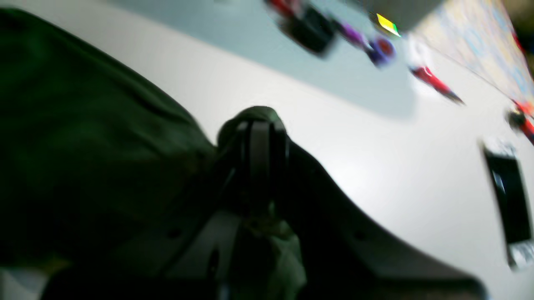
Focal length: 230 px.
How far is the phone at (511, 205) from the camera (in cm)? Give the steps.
Physical span: about 25.0 cm
Edge pixels: (497, 139), (525, 267)
Span in pixels = sqrt((525 - 497)^2 + (267 - 139)^2) = 131 px
Distance = focal length * physical span / span in pixels = 230 * 25.0 / 131 = 43.9 cm
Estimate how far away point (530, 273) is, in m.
0.393
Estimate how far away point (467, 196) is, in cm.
39.3
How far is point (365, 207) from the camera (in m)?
0.301
